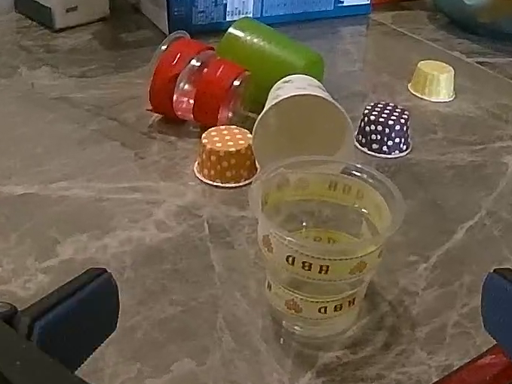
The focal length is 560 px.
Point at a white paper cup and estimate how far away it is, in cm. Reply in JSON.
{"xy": [300, 121], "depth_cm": 38.8}
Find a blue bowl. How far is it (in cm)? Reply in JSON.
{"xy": [493, 16], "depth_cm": 69.9}
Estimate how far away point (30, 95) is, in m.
0.506
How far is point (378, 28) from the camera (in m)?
0.742
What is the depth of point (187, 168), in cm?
41.8
